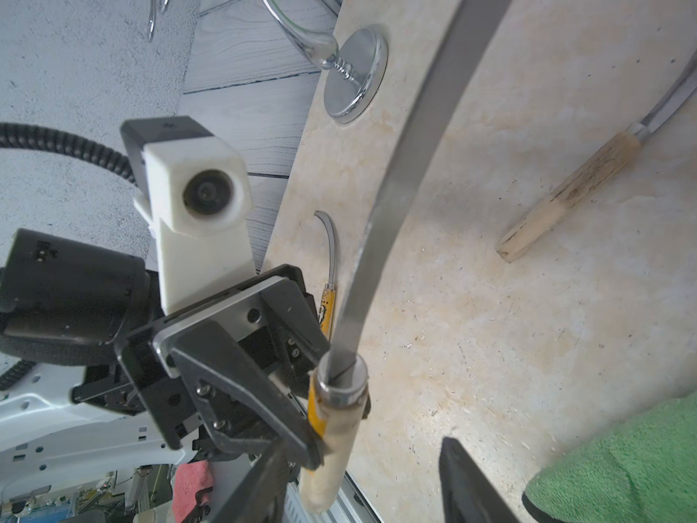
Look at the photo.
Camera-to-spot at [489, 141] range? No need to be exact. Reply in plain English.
Seen from the camera, the spot at [489, 141] lies at a depth of 13 inches.
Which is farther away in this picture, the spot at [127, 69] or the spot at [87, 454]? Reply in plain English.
Of the spot at [127, 69] and the spot at [87, 454], the more remote from the camera is the spot at [127, 69].
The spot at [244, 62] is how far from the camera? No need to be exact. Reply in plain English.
Seen from the camera, the spot at [244, 62] lies at a depth of 23 inches.
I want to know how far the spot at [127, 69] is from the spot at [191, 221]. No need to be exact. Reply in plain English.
The distance separating the spot at [127, 69] and the spot at [191, 221] is roughly 22 inches.
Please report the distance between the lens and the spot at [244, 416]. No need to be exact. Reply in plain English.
From the lens, the spot at [244, 416] is about 6 inches away.
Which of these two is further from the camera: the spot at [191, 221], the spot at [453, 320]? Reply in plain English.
Comparing how far the spot at [191, 221] and the spot at [453, 320] are from the camera, the farther is the spot at [453, 320].
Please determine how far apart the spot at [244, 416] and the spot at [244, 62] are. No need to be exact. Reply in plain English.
The straight-line distance between the spot at [244, 416] and the spot at [244, 62] is 25 inches.
